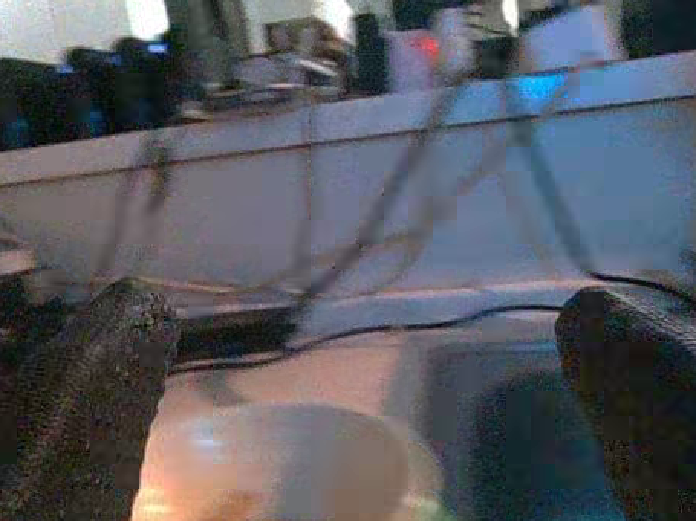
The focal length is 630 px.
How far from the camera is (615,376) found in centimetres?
8.6

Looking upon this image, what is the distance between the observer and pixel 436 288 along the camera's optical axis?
2.077ft

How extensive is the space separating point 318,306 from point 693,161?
0.37 metres

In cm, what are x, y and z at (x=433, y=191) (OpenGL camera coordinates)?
(8.1, 6.5, -60.0)

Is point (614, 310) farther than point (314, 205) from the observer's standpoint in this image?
No

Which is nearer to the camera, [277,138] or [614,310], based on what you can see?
[614,310]

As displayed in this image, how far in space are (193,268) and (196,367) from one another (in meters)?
0.12

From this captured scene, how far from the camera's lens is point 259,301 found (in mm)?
651

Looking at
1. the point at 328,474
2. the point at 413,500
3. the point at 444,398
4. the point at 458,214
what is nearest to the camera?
the point at 413,500

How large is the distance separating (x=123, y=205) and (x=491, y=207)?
15.21 inches

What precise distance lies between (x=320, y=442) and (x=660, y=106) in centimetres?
43.5

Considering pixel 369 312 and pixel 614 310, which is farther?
pixel 369 312

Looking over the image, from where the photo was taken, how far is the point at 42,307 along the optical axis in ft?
2.12

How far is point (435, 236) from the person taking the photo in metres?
0.62

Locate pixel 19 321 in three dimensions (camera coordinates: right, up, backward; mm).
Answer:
(-339, -63, -618)

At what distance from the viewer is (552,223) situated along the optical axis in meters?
0.59

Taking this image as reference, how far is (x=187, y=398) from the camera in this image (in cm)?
53.9

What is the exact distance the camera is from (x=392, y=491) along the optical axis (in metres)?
0.26

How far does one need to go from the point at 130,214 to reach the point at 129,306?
0.61m

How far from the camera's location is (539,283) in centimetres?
61.0

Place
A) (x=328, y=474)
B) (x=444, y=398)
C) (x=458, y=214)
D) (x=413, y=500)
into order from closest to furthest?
(x=413, y=500), (x=328, y=474), (x=444, y=398), (x=458, y=214)

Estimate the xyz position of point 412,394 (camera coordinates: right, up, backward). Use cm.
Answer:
(5.1, -10.8, -49.9)

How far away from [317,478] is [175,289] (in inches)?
16.08
